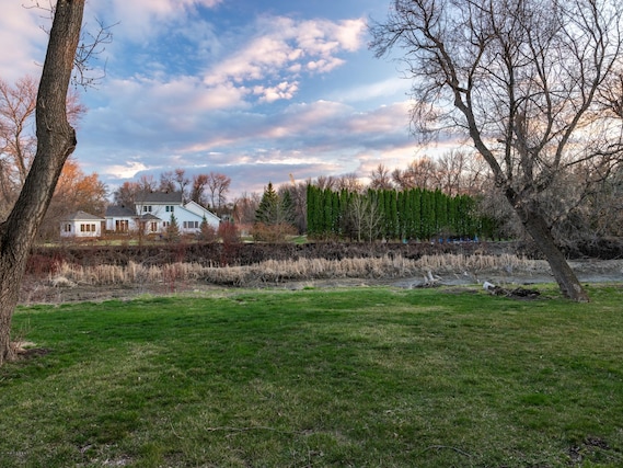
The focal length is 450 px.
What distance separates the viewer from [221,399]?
160 inches

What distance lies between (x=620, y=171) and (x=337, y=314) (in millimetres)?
6361

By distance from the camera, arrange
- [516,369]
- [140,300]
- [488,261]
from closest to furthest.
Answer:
[516,369] → [140,300] → [488,261]

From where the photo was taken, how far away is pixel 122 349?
584 centimetres

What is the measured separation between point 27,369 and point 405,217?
3577 centimetres

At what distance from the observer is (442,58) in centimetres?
1057

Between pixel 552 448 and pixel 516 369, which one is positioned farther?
pixel 516 369

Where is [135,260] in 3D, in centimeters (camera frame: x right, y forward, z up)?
(-912, 2324, -136)

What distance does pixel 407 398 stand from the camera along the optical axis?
160 inches

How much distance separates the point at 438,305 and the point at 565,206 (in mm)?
3517

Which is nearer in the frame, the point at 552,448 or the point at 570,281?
the point at 552,448

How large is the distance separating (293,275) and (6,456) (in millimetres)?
17468

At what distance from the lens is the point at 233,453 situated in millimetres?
3081

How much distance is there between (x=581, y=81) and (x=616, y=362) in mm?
6486

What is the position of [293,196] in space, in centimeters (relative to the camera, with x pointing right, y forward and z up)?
(-270, 6915, 574)

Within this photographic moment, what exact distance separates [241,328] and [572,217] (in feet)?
56.0

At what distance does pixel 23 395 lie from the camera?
4.10m

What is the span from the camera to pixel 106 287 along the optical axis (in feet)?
56.2

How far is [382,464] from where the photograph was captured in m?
2.94

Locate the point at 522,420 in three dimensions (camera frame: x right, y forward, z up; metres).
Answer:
(1.69, 3.57, -1.49)

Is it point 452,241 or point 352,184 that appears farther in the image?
point 352,184

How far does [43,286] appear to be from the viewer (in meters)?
16.2

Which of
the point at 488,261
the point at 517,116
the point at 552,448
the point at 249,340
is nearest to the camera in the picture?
the point at 552,448
